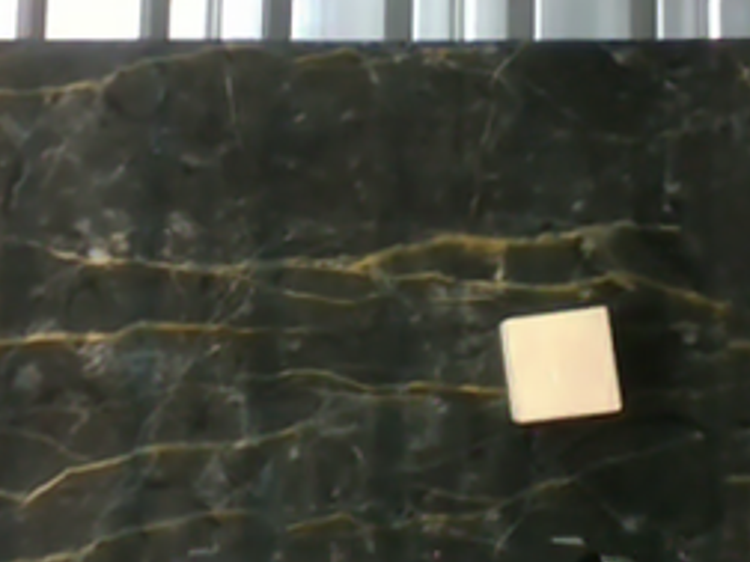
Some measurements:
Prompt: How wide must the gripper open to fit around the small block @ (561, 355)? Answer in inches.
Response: I'd estimate 1.3 in.

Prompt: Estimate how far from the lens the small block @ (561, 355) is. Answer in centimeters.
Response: Close to 39.5 cm.

